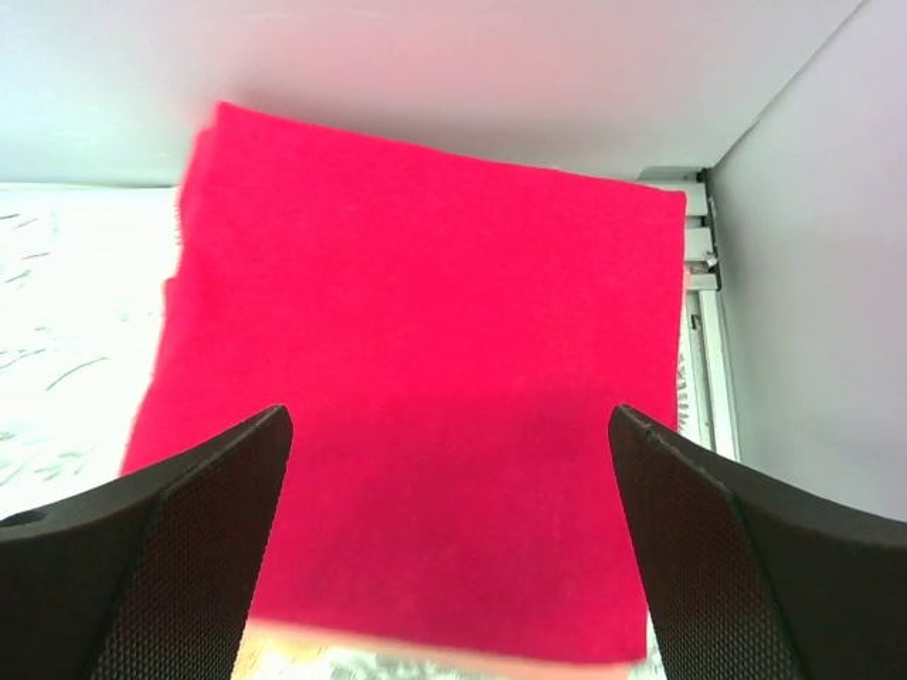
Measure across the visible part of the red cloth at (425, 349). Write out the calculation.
Real span: about 22.5 cm
Opposite edges: (370, 633), (463, 158)
Apparent span = sqrt((463 - 370)^2 + (633 - 158)^2) = 484 px
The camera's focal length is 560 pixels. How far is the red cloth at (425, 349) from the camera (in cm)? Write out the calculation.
Distance from the camera = focal length * real span / apparent span = 560 * 22.5 / 484 = 26.0 cm
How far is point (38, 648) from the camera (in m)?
0.063
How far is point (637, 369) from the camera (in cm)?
27.0
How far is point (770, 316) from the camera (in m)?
0.298
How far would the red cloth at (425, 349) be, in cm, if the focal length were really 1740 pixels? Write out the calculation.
Distance from the camera = focal length * real span / apparent span = 1740 * 22.5 / 484 = 80.9 cm
